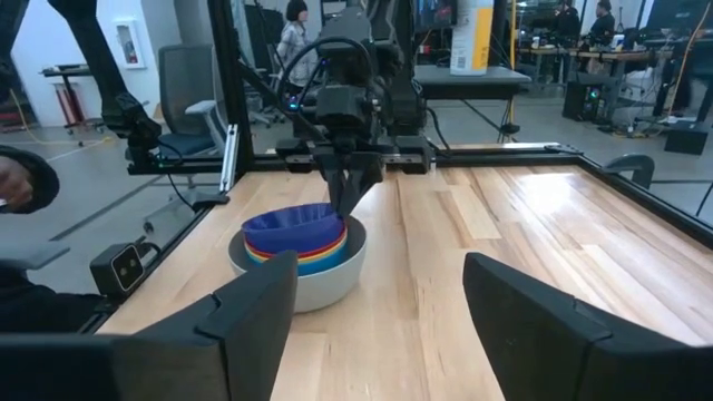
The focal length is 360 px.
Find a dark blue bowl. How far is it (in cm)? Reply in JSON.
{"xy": [301, 228], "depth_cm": 37.1}
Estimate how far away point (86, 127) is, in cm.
464.9
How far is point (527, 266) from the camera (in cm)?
44.6
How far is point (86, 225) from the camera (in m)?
2.505
